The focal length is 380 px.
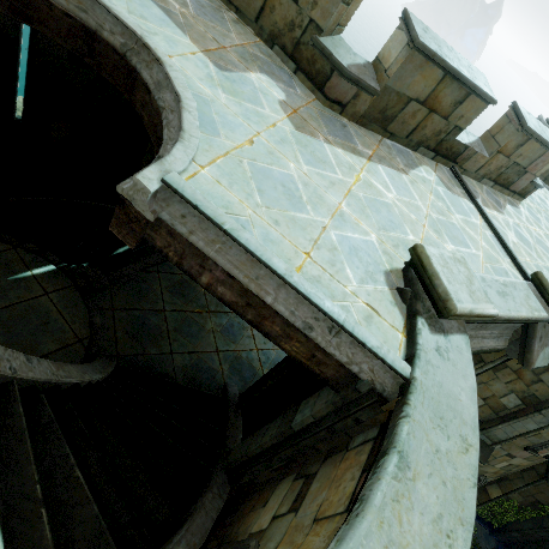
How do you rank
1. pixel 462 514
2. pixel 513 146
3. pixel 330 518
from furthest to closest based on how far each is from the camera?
pixel 513 146 → pixel 330 518 → pixel 462 514

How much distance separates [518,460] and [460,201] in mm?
9505

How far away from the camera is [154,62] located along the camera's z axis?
4281 millimetres

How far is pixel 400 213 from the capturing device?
17.6 ft

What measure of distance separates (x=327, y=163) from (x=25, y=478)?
450 centimetres

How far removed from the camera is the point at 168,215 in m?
3.15

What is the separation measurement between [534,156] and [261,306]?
8574 millimetres

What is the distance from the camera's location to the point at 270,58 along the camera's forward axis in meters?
6.11

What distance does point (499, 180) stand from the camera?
9.00 m

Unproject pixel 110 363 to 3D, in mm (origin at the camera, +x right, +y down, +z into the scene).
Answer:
(-2529, 1411, 6130)

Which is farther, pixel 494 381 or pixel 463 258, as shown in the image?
pixel 494 381

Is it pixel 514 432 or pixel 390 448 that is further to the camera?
pixel 514 432

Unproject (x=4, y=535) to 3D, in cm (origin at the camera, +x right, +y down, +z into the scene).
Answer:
(-197, 192, 286)

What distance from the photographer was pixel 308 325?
3214mm

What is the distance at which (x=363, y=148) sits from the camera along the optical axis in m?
6.07

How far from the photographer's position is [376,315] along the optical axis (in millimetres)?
3654

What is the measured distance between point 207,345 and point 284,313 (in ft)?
16.2

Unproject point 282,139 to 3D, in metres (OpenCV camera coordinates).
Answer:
(0.11, -1.62, 4.75)

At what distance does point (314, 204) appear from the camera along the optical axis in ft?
14.0

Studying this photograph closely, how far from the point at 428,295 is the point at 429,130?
4290mm

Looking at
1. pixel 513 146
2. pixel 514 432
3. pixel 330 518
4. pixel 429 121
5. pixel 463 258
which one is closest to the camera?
pixel 330 518

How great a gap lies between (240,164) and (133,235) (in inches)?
50.9
